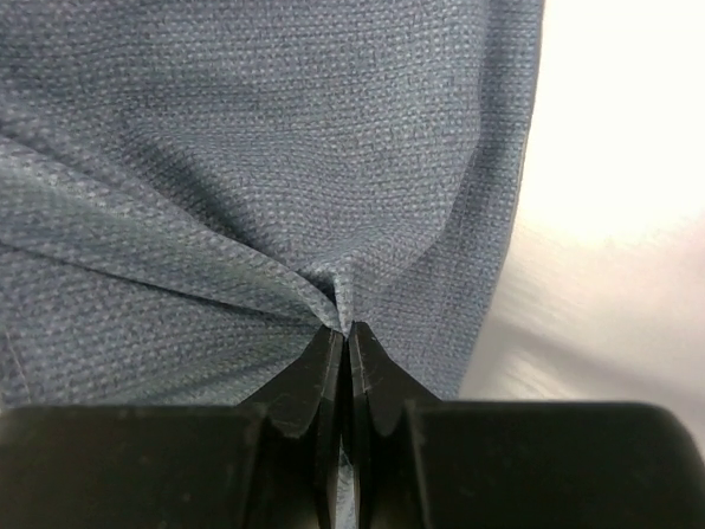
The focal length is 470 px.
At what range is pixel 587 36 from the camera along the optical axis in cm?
15.2

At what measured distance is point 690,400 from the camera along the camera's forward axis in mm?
148

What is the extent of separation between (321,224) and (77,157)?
0.078 meters

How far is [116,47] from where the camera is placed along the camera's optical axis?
145 millimetres

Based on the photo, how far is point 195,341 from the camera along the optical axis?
152 millimetres

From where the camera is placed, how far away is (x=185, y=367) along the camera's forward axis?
0.153 metres

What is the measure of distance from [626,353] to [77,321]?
177mm

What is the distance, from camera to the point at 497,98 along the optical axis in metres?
0.170

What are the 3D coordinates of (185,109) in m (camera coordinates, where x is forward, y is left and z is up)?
(0.156, 0.056, 0.052)

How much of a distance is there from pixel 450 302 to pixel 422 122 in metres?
0.064

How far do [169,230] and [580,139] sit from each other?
13.6 cm

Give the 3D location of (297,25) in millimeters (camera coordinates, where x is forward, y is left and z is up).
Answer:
(158, 19, 80)

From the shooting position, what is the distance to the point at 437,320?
0.169 metres

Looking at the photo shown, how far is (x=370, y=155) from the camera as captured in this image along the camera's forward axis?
0.543ft

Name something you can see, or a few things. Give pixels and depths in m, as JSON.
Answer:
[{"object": "pillowcase", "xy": [266, 137], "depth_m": 0.161}]
